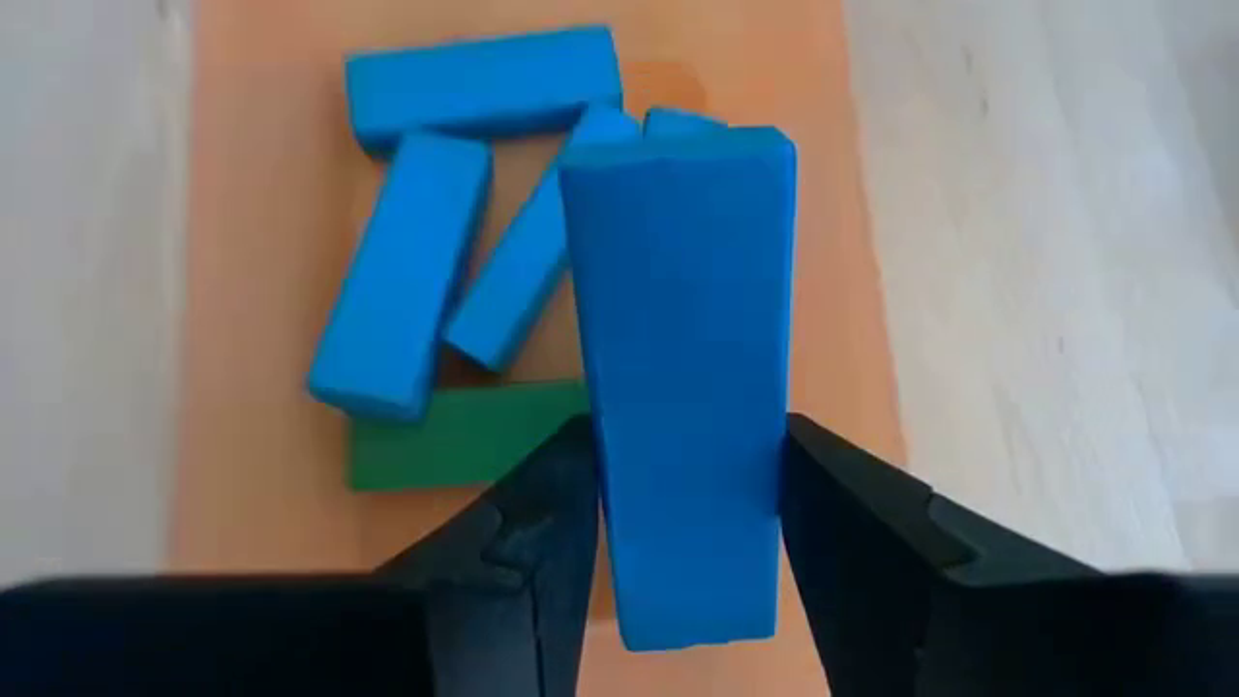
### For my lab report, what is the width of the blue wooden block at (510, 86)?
Looks like 2.7 centimeters.

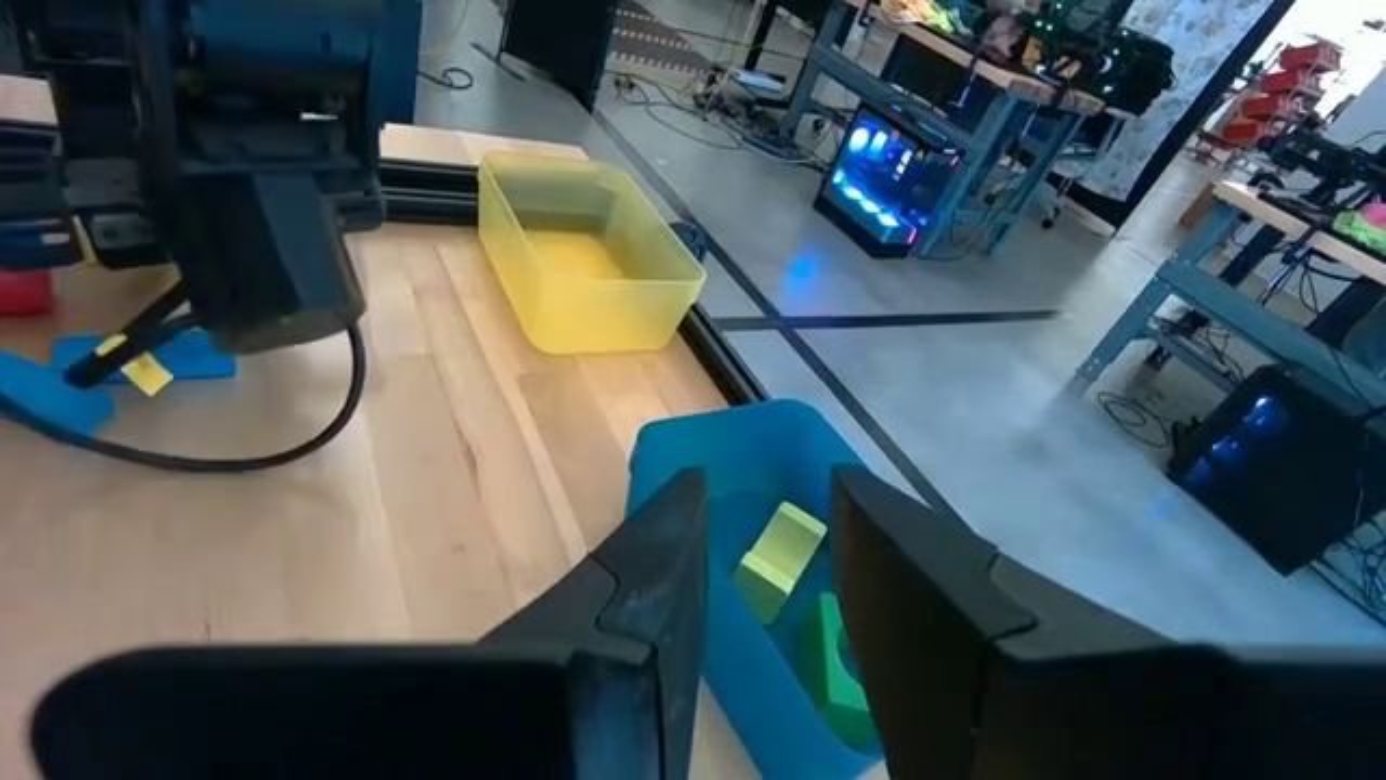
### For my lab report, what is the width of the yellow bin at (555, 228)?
Looks like 15.4 centimeters.

